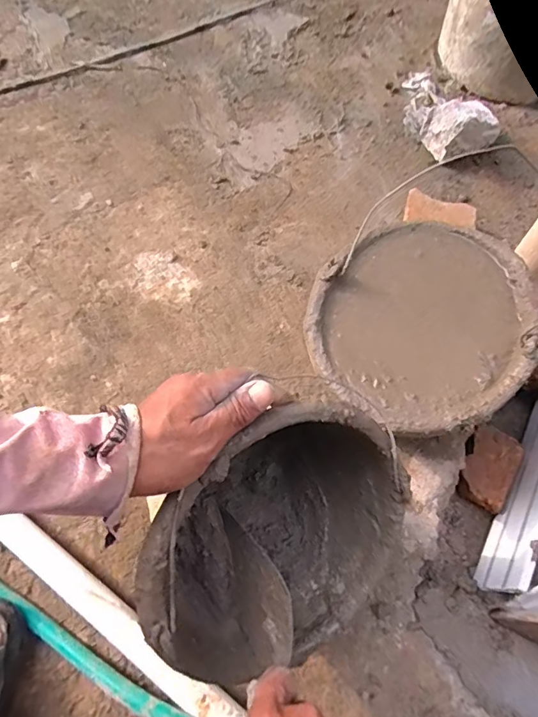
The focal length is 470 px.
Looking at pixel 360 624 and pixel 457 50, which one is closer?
pixel 360 624

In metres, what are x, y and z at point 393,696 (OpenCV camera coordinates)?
(0.123, 0.333, 0.458)

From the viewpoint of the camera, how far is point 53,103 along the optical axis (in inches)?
34.17

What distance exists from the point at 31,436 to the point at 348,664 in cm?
40.3

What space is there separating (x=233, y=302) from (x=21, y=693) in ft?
1.64

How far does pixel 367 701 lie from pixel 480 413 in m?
0.31

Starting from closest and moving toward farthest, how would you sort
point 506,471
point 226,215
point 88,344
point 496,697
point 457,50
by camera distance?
point 496,697 < point 506,471 < point 88,344 < point 226,215 < point 457,50

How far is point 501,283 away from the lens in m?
0.48

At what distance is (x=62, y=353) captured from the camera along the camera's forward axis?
63.4cm

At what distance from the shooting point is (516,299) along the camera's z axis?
1.552 ft

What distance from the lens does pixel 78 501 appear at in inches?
10.46

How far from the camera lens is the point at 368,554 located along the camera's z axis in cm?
43.5

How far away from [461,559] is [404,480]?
0.830 feet

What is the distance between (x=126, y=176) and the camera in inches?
30.67

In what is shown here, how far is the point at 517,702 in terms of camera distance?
45.6 cm

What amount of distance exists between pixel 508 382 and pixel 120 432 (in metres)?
0.34

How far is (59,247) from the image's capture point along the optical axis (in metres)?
0.72

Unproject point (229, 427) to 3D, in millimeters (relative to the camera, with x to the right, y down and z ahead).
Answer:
(-25, 43, 293)

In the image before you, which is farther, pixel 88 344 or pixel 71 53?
pixel 71 53

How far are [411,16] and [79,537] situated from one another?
111.3cm

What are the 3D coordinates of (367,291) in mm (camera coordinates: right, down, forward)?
(103, -70, 489)

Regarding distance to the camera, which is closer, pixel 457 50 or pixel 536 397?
pixel 536 397

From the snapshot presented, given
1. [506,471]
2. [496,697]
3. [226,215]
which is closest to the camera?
[496,697]
